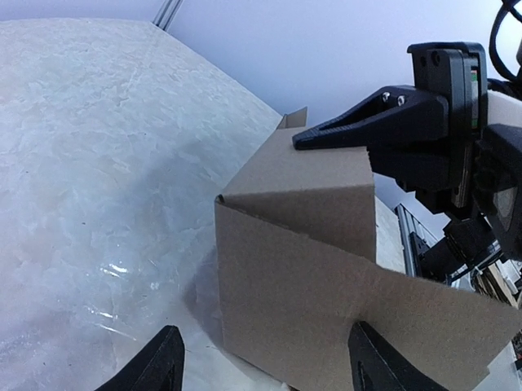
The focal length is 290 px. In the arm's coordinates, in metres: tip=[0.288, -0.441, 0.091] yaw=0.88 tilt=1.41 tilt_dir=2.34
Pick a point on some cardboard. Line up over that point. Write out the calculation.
Cardboard: at (302, 277)
Going straight down, the gripper lands at: (187, 384)
Gap right in the image ≈ 0.009 m
Gap up in the image ≈ 0.023 m
Image right, in the arm's axes = (cos(yaw), sin(yaw)) = (cos(0.88), sin(0.88)) = (0.637, 0.771)
Image up, in the arm's axes = (-sin(yaw), cos(yaw)) = (-0.771, 0.637)
Move = gap right × image right + gap up × image up = 0.009 × (0.637, 0.771) + 0.023 × (-0.771, 0.637) = (-0.012, 0.022) m
Goal = tip + move = (0.288, -0.441) + (-0.012, 0.022) = (0.276, -0.419) m
Distance to move = √((-0.012)² + 0.022²) = 0.025 m
Lined up before the move (within 0.02 m)? 0.025 ≥ 0.02, so no
